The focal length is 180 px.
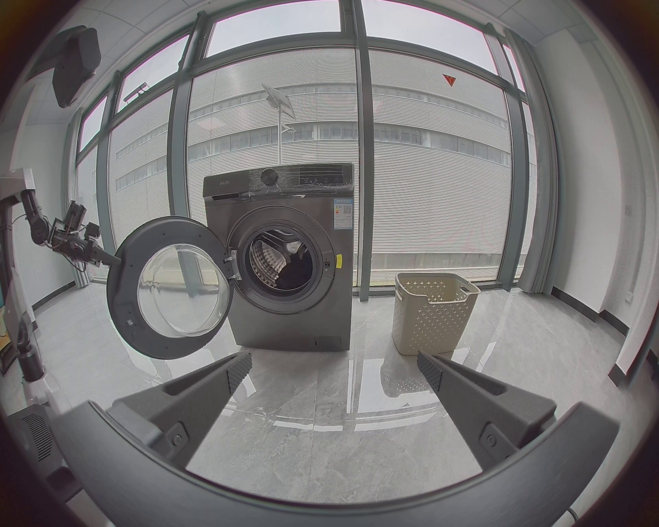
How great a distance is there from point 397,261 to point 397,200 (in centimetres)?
46.1

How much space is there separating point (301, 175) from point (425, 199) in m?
1.004

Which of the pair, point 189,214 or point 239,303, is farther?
point 189,214

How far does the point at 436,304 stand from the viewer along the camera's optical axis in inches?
26.14

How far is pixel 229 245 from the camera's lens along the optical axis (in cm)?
65.6

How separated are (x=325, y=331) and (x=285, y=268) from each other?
0.332 m

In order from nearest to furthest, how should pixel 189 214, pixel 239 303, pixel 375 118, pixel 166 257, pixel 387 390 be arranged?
1. pixel 166 257
2. pixel 387 390
3. pixel 239 303
4. pixel 375 118
5. pixel 189 214

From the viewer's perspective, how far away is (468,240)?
4.156 feet

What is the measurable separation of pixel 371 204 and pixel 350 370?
93.6 centimetres

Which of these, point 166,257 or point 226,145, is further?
point 226,145

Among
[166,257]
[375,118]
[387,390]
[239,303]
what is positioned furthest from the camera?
[375,118]

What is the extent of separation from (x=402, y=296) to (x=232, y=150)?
147.6 cm

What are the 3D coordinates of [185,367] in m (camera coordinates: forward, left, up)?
(0.642, 0.708, -0.509)

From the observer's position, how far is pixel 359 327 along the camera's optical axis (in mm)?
1012

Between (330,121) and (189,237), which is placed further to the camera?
(330,121)

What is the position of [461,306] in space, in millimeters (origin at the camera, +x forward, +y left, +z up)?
(660, -568, -185)

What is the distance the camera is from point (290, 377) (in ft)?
2.227

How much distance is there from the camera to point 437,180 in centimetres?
111.6

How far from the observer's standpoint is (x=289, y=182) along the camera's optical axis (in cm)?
57.1

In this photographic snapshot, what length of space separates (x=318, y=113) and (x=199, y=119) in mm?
980

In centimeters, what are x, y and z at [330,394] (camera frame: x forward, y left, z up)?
(60.4, 0.0, -51.2)

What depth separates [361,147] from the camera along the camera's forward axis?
101.6cm

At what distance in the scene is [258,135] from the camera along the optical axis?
1.057 m
